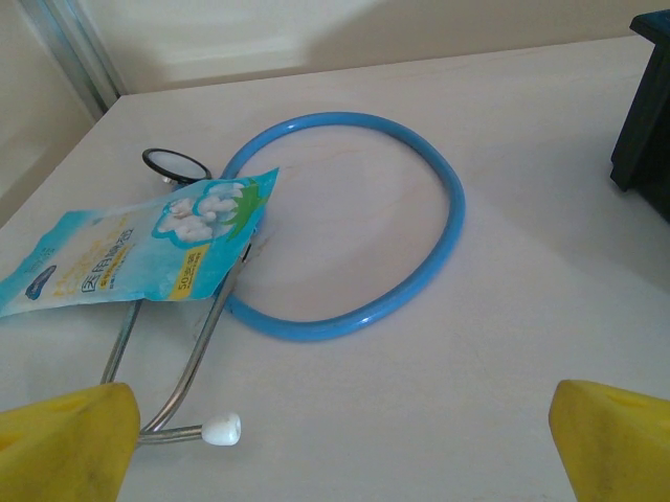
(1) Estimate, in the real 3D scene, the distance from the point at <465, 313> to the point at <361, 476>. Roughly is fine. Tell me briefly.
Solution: The Euclidean distance from the point at <465, 313> to the point at <361, 476> measures 8cm.
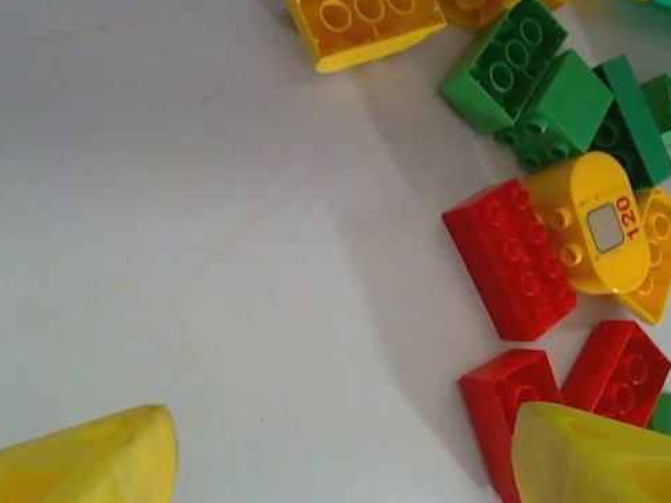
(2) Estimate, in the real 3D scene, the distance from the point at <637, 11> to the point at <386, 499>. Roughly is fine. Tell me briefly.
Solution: The Euclidean distance from the point at <637, 11> to the point at <386, 499> measures 30cm.
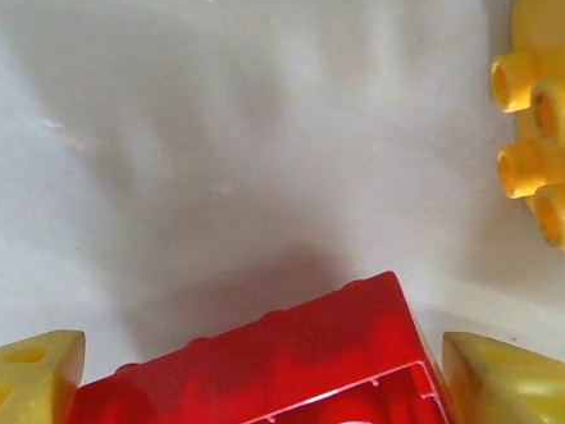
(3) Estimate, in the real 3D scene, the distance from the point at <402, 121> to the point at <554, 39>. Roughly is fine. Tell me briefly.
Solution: The Euclidean distance from the point at <402, 121> to the point at <554, 39> measures 3cm.
